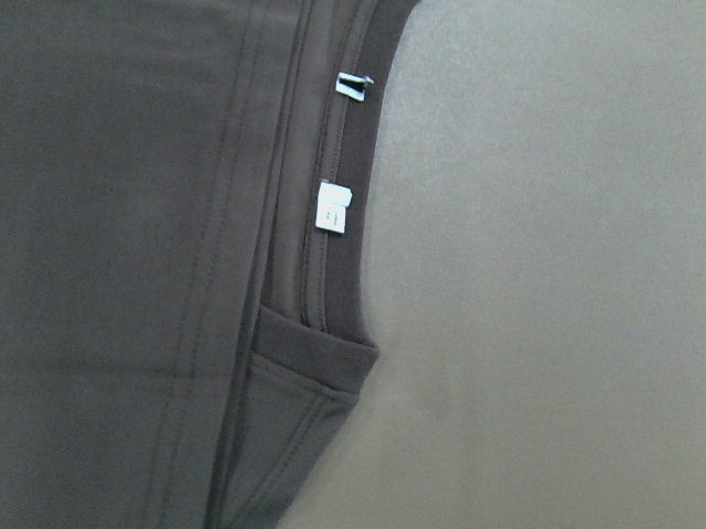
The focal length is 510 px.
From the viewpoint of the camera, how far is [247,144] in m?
0.206

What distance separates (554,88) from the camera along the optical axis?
0.243 meters

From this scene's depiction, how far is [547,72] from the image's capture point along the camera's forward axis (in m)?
0.244

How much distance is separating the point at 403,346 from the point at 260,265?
6.6cm

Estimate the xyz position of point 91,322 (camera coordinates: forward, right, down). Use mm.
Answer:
(183, -95, 21)

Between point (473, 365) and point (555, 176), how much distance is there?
0.314 feet

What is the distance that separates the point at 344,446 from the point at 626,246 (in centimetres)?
15.6

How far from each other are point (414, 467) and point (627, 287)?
12.6 centimetres

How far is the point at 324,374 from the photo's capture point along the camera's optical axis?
0.194 metres

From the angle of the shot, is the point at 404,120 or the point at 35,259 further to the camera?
the point at 404,120

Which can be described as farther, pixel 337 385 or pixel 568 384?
pixel 568 384

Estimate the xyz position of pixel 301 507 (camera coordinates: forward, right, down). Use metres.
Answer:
(0.188, -0.019, 0.090)

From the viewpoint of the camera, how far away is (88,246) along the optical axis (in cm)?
18.8

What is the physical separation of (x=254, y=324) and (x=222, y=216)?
44 mm

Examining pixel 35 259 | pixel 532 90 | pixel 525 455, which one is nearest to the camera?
pixel 35 259

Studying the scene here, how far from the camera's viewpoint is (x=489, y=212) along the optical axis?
8.85 inches

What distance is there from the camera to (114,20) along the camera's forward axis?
20.5cm

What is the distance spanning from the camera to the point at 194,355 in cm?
18.7

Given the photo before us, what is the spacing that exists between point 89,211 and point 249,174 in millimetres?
61

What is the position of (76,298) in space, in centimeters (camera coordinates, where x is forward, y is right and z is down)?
(18.4, -10.0, 1.3)

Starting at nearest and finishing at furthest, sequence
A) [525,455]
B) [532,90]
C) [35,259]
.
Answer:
[35,259] < [525,455] < [532,90]

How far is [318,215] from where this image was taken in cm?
20.5

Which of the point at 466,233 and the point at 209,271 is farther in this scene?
the point at 466,233
